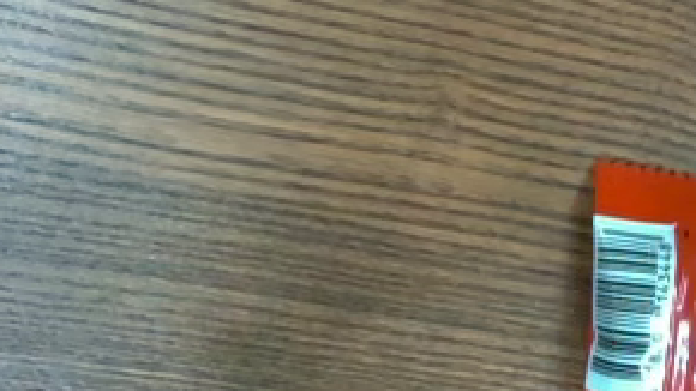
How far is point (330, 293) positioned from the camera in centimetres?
14.4

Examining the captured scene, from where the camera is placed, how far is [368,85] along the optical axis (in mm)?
140

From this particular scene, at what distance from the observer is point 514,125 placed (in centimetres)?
14.1

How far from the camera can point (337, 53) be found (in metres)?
0.140

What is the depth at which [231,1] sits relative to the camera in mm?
139

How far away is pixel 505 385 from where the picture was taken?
0.146 m

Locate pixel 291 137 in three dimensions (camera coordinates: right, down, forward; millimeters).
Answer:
(-9, -10, 141)

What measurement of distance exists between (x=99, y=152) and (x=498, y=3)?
75mm

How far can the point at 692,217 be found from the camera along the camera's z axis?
13.9 centimetres

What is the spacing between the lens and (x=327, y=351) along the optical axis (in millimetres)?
145

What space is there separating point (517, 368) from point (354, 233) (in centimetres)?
4.0

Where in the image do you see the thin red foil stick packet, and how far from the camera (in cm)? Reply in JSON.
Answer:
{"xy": [663, 387], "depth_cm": 13.7}

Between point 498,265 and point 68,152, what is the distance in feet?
0.256

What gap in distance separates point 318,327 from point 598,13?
7.8 centimetres

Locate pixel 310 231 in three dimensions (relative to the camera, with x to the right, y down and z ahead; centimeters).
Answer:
(-0.6, 0.6, 14.3)
